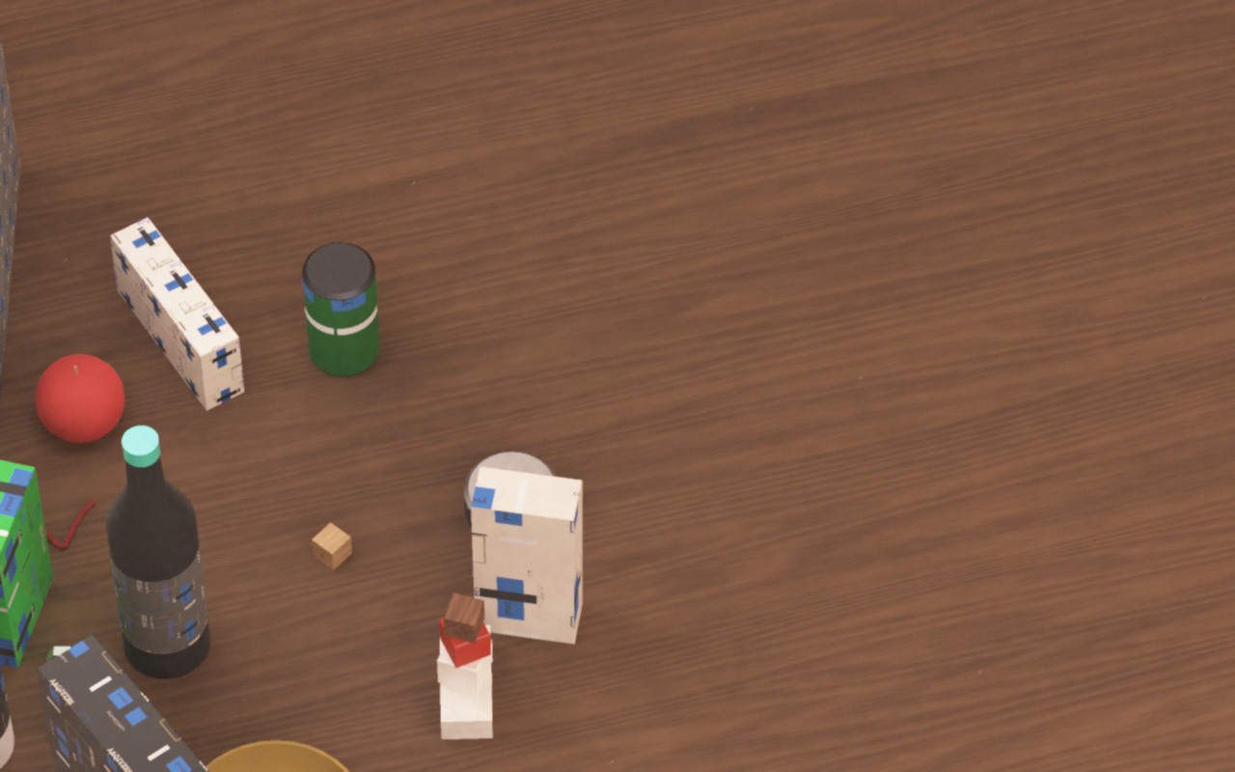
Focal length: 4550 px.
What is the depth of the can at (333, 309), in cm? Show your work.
Physical size: about 6.5 cm
Edges: (305, 311), (377, 307)
Size in the image = sqrt((377 - 305)^2 + (311 - 307)^2) = 72 px
Depth = focal length * physical size / size in the image = 4550 * 6.5 / 72 = 410.8 cm
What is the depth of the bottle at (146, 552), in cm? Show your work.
Physical size: about 7.5 cm
Edges: (111, 557), (199, 546)
Size in the image = sqrt((199 - 111)^2 + (557 - 546)^2) = 89 px
Depth = focal length * physical size / size in the image = 4550 * 7.5 / 89 = 383.4 cm
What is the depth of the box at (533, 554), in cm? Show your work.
Physical size: about 9.6 cm
Edges: (473, 555), (581, 554)
Size in the image = sqrt((581 - 473)^2 + (555 - 554)^2) = 108 px
Depth = focal length * physical size / size in the image = 4550 * 9.6 / 108 = 404.4 cm
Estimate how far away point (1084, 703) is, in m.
3.955
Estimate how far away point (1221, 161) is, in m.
4.324
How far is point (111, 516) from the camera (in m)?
3.826
